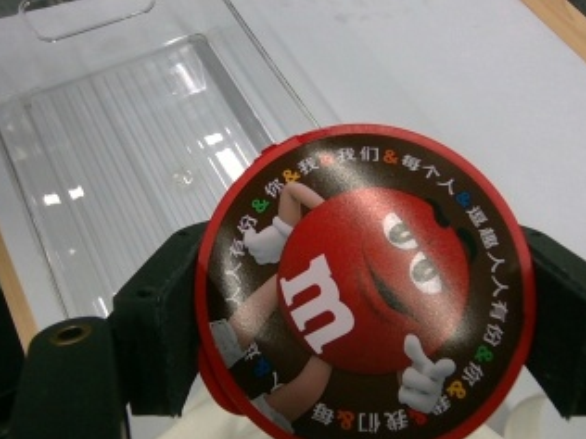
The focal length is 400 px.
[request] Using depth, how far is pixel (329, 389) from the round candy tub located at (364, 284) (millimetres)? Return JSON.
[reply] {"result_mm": 18}
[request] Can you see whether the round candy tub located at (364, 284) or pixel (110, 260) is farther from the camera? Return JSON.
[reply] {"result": "pixel (110, 260)"}
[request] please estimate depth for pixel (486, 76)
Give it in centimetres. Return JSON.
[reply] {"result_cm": 35.0}
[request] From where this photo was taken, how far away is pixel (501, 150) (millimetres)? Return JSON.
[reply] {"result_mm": 318}
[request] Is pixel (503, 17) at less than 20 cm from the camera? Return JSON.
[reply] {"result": false}
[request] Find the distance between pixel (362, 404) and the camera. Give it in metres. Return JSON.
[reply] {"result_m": 0.063}
